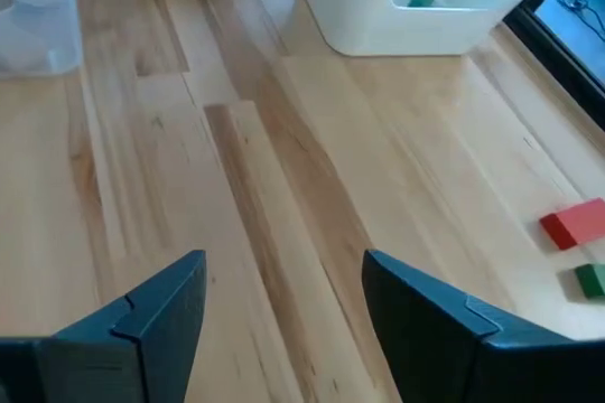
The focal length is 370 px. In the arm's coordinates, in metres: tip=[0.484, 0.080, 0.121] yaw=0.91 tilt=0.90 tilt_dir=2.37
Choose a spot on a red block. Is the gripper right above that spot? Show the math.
Red block: pixel (578, 224)
Spot straight below the gripper: (242, 339)
Gap right in the picture ≈ 0.273 m
Gap up in the picture ≈ 0.094 m
Picture right, in the arm's axes = (cos(yaw), sin(yaw)) = (cos(0.91), sin(0.91)) = (0.614, 0.790)
Picture up, in the arm's axes = (-sin(yaw), cos(yaw)) = (-0.790, 0.614)
Move = gap right × picture right + gap up × picture up = 0.273 × (0.614, 0.790) + 0.094 × (-0.790, 0.614) = (0.093, 0.273) m
Goal = tip + move = (0.484, 0.080) + (0.093, 0.273) = (0.577, 0.353) m
Distance to move = √(0.093² + 0.273²) = 0.288 m
Lined up (within 0.02 m)? 0.288 ≥ 0.02, so no
